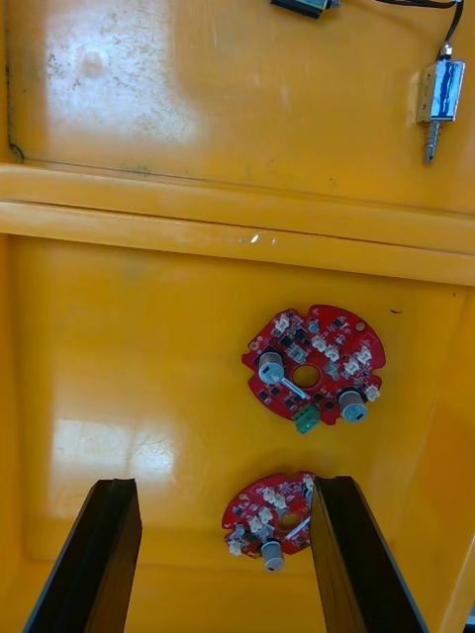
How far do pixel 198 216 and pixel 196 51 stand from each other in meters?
0.108

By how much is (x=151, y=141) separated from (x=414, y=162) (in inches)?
6.28

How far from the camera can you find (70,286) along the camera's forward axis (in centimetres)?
25.2

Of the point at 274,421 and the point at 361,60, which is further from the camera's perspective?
the point at 274,421

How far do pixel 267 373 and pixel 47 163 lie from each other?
18.6 centimetres

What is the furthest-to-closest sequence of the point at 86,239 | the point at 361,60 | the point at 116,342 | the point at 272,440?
1. the point at 272,440
2. the point at 116,342
3. the point at 361,60
4. the point at 86,239

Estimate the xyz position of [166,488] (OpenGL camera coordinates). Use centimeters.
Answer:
(-4.7, -14.0, -29.8)

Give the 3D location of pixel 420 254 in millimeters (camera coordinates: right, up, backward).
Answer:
(93, 25, -186)

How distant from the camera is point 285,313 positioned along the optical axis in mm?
249

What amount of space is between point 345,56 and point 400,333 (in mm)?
176

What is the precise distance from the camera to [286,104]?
22.6 centimetres

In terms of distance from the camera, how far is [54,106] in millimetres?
223

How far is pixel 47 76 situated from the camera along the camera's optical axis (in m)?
0.219

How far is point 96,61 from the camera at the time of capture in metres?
0.217

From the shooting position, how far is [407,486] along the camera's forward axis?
0.303 m

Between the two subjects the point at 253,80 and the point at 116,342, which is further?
the point at 116,342

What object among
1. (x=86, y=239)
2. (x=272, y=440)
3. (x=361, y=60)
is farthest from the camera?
(x=272, y=440)

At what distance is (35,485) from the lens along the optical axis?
29.7 centimetres

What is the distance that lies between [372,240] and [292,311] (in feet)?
0.258

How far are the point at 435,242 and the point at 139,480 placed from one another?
0.849 ft

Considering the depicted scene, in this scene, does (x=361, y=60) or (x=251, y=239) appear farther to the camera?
(x=361, y=60)

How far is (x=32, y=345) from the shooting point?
264 mm

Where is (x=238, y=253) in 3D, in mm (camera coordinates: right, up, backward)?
(5, 25, -186)
